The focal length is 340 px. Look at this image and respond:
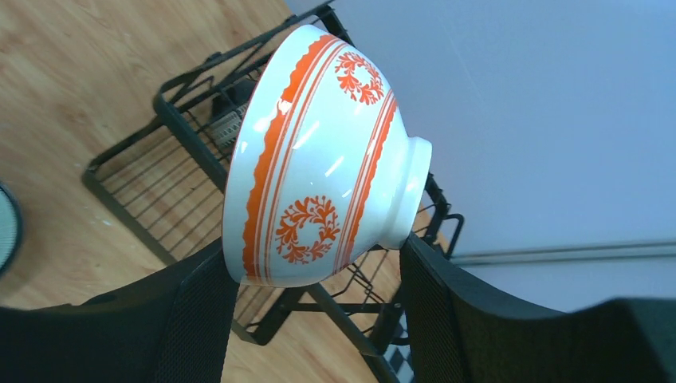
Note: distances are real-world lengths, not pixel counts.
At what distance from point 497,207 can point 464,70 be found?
12.67 inches

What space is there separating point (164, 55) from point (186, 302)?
1.563ft

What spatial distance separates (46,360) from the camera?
50mm

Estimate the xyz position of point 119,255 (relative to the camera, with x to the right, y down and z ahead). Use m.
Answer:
(-0.244, 0.075, 0.384)

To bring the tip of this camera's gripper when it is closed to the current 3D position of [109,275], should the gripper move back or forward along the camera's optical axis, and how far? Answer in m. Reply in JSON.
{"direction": "forward", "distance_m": 0.225}

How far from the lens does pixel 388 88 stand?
127 millimetres

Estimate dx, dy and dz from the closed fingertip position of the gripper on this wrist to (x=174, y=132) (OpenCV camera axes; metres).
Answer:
(-0.098, -0.057, 0.072)

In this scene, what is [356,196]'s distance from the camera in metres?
0.11

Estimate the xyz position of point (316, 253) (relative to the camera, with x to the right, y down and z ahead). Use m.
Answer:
(-0.006, 0.021, 0.116)

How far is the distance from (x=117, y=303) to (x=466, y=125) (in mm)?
678

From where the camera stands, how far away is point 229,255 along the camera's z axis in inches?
4.42

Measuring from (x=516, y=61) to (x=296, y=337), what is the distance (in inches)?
21.90

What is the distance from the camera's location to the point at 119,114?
41.2cm

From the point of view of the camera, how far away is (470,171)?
72.5cm

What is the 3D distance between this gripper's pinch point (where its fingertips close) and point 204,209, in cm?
35.8

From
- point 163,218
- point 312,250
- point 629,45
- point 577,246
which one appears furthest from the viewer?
point 577,246

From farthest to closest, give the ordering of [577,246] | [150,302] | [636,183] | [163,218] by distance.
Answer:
[577,246]
[636,183]
[163,218]
[150,302]

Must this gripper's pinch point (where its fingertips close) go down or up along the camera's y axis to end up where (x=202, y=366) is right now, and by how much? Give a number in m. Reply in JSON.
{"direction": "down", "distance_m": 0.031}

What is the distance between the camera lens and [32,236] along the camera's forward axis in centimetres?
33.7

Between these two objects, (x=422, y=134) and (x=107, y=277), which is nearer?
(x=107, y=277)

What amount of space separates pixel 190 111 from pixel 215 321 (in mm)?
430

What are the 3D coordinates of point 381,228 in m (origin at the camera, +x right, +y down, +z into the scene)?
(0.017, 0.014, 0.124)

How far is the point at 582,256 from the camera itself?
2.297 feet

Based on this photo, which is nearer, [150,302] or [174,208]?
[150,302]

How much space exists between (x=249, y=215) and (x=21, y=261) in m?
0.36

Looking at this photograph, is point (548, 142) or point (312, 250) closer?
point (312, 250)

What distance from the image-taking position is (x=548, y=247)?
2.477 ft
